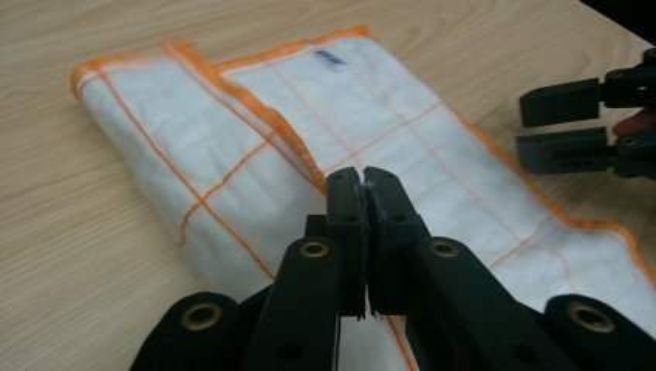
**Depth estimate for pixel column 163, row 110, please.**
I'd estimate 172 millimeters.

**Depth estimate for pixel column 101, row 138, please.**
I'd estimate 175 millimeters.

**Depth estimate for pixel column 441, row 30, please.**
I'd estimate 285 millimeters.

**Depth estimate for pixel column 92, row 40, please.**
I'd estimate 212 millimeters.

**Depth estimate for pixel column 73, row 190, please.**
I'd estimate 157 millimeters.

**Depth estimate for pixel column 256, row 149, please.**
I'd estimate 169 millimeters.

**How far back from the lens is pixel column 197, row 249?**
Maybe 148 millimeters.

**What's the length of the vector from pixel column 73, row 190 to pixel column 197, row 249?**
About 68 millimeters, straight-line.

